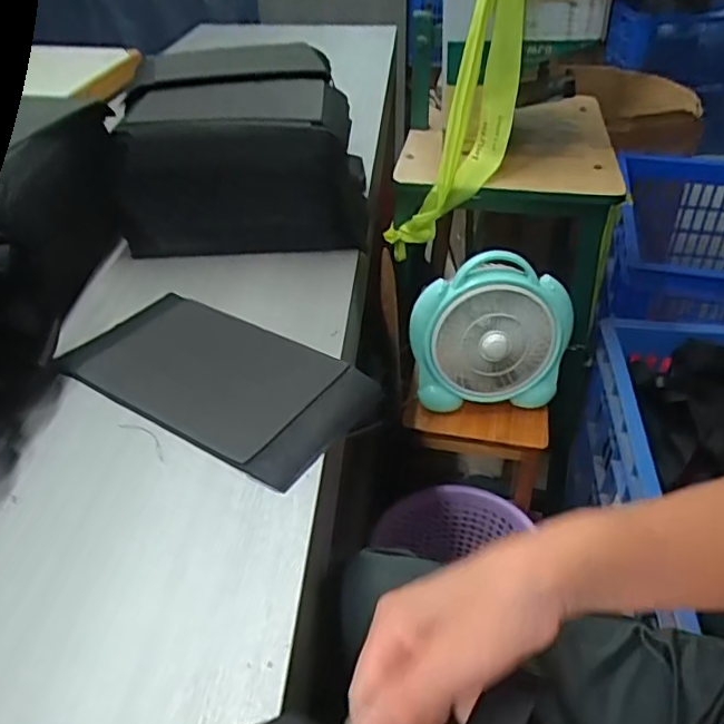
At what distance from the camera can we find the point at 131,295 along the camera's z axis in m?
0.709

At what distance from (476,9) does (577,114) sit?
12.37 inches

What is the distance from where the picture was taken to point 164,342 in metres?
0.648

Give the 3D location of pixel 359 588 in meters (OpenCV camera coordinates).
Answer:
(-0.002, 0.190, 0.531)

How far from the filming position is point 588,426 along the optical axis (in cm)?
118.5

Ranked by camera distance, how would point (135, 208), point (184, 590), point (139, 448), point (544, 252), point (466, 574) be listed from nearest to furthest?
point (466, 574) → point (184, 590) → point (139, 448) → point (135, 208) → point (544, 252)

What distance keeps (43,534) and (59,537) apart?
1.2 cm

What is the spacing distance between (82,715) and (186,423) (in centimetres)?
23.5

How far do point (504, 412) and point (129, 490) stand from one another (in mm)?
631

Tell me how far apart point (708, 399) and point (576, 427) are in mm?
327

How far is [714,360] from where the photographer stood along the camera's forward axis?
1038 mm

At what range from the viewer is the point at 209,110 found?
769 mm

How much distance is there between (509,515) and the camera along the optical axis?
1035 mm

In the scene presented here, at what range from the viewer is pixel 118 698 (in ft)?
1.269

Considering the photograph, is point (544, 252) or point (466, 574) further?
point (544, 252)

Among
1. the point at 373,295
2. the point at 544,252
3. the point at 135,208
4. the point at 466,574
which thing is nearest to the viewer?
the point at 466,574

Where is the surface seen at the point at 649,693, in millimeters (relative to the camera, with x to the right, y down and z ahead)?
(196, 225, 430)

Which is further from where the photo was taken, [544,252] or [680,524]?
[544,252]

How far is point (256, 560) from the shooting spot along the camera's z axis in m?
0.455

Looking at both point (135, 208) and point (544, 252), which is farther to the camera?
point (544, 252)

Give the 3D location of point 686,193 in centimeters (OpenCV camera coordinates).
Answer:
(85.4, -44.4, 164.4)

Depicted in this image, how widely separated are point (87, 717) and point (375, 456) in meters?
0.668

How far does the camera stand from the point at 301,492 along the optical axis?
498 millimetres
